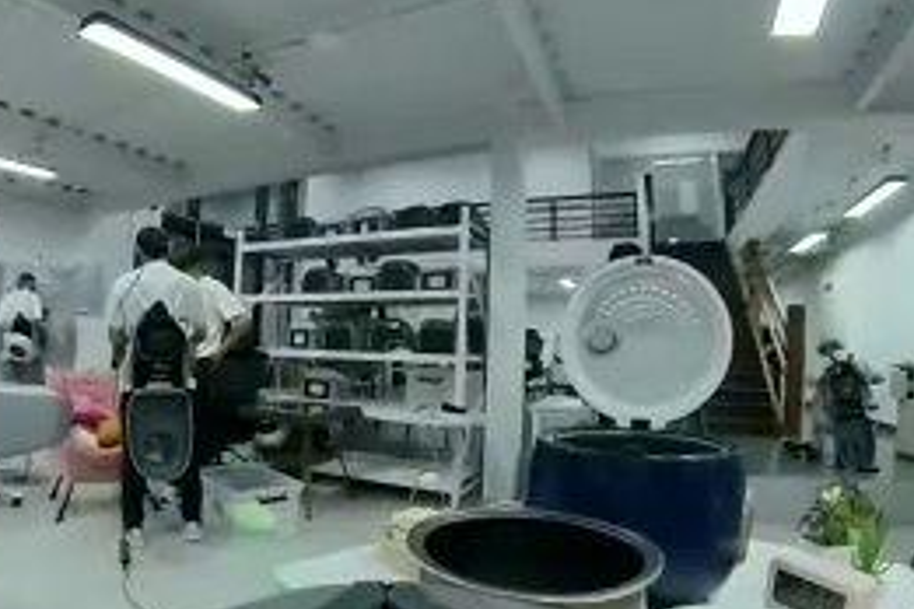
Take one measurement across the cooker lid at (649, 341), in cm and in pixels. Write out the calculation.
Real size ~ 26.3 cm
Edges: (562, 341), (730, 341)
Apparent size = 730 - 562 = 168 px
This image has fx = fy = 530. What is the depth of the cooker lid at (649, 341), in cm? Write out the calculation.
Distance = focal length * real size / apparent size = 530 * 26.3 / 168 = 83.0 cm
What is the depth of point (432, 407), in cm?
332.6
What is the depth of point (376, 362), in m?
3.852
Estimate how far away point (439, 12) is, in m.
2.584
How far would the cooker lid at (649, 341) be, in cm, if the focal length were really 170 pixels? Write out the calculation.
Distance = focal length * real size / apparent size = 170 * 26.3 / 168 = 26.6 cm
